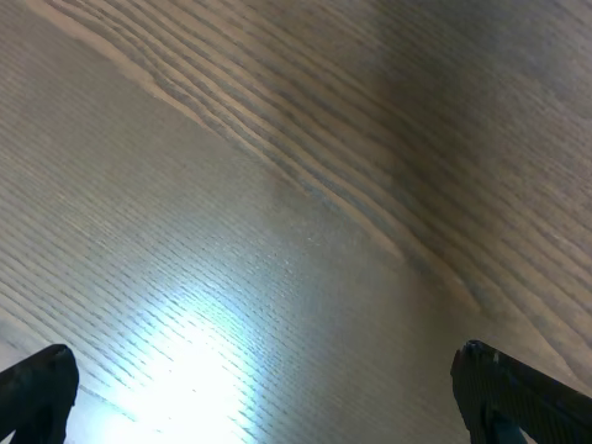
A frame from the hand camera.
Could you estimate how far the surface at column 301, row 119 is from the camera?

~26.3 centimeters

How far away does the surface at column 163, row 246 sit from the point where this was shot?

~26.0 centimeters

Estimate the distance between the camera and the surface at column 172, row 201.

~25.9 centimeters

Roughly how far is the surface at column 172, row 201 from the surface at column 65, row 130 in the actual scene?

~8.5 centimeters

